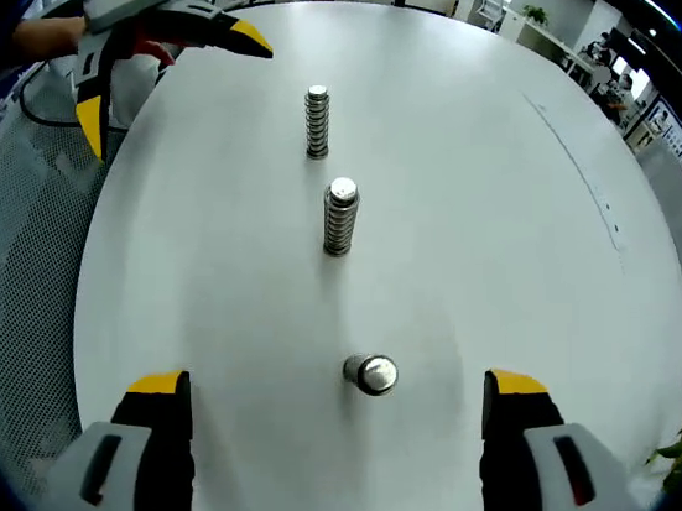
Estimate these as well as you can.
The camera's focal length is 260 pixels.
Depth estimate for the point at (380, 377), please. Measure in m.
Somewhere near 0.08 metres.
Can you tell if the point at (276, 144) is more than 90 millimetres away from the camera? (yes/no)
Yes.
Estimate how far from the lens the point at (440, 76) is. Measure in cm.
About 27 centimetres from the camera.
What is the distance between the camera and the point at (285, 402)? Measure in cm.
I'd say 12 centimetres.
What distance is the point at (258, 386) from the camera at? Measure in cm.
About 12 centimetres.
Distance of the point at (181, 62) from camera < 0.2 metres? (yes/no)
No.
